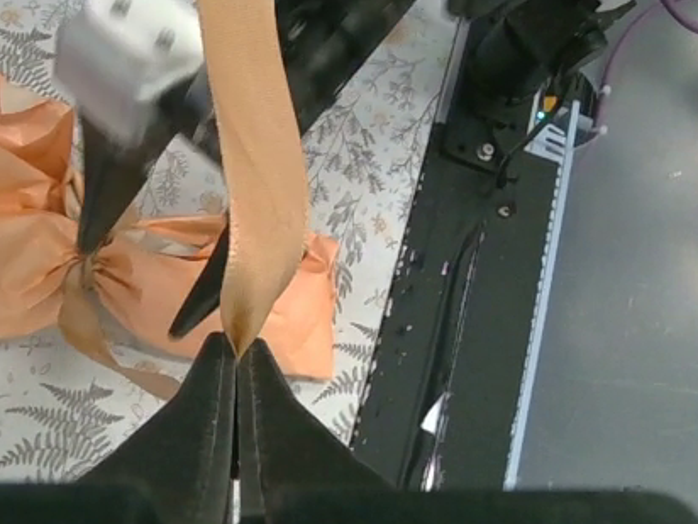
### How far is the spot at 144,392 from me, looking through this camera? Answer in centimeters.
50.2 cm.

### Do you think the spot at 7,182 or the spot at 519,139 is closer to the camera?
The spot at 7,182.

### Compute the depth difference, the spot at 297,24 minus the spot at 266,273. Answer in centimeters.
17.7 cm.

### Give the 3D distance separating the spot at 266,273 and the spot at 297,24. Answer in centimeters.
20.4 cm.

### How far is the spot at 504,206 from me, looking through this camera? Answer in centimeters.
63.5 cm.

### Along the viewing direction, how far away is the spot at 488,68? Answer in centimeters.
63.6 cm.

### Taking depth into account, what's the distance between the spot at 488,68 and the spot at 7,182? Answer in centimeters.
40.4 cm.

